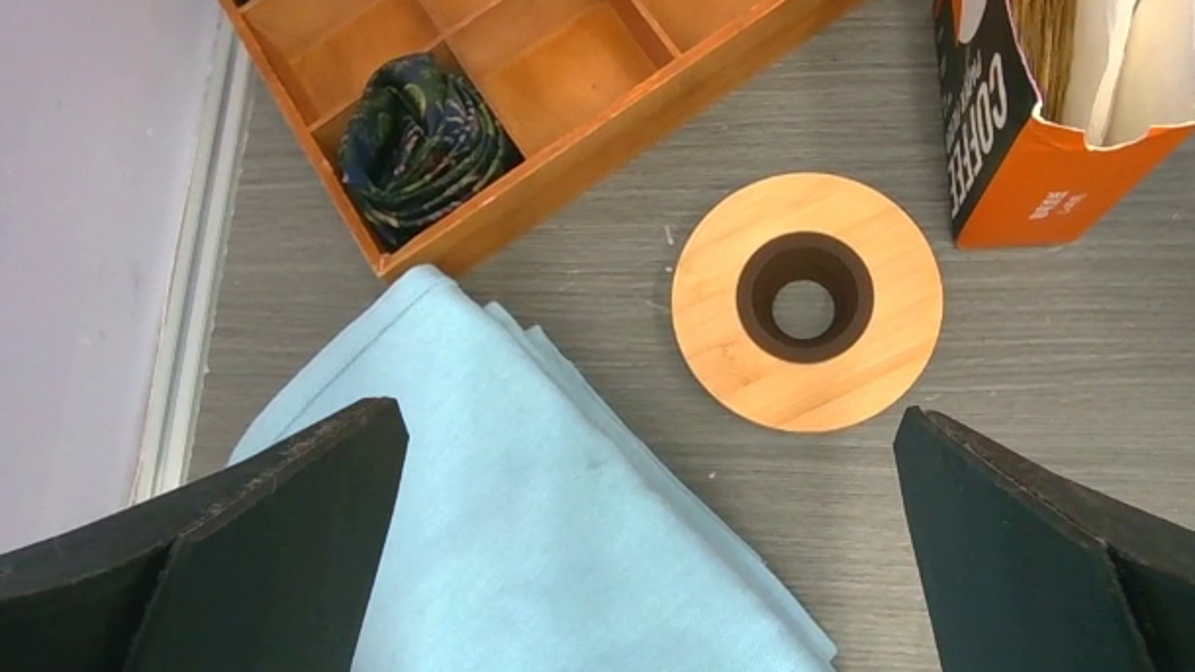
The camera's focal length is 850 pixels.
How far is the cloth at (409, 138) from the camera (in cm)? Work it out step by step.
True span ≈ 6.6 cm
Edges: (369, 81), (456, 204)
Span in the image = √((456 - 369)² + (204 - 81)²) = 151 px
Depth = focal length × true span / span in the image = 850 × 6.6 / 151 = 37.2 cm
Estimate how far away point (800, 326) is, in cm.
40.1
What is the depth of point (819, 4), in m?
0.412
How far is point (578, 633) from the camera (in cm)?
33.0
